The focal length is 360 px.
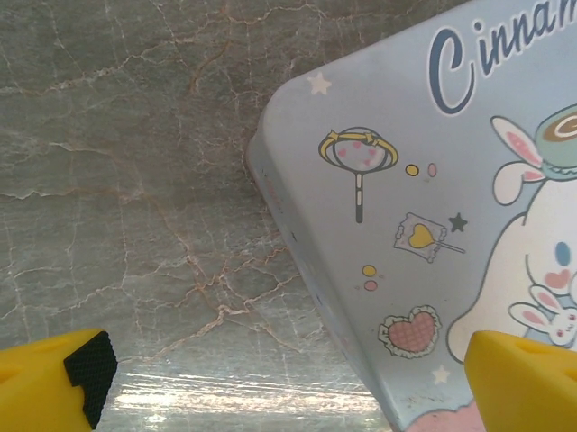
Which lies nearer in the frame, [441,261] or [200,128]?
[441,261]

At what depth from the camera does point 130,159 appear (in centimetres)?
15.5

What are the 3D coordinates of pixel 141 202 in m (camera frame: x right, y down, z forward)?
(-0.063, -0.007, 0.157)

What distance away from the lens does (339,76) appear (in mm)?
95

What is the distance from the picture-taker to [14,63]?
5.67 inches

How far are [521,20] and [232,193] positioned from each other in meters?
0.121

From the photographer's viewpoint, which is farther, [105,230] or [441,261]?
[105,230]

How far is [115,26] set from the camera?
0.151 metres

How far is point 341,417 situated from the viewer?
0.595ft

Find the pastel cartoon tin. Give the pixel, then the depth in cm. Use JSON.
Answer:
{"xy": [397, 180], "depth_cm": 9.6}

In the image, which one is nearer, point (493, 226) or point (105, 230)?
point (493, 226)

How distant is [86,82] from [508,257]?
0.561ft

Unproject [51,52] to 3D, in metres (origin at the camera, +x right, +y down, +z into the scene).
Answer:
(-0.097, -0.069, 0.146)

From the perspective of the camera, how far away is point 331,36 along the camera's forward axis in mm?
170

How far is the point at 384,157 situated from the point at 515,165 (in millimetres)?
39

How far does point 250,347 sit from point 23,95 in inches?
5.81

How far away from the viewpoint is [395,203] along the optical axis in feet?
0.316

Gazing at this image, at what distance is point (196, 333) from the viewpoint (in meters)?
0.165
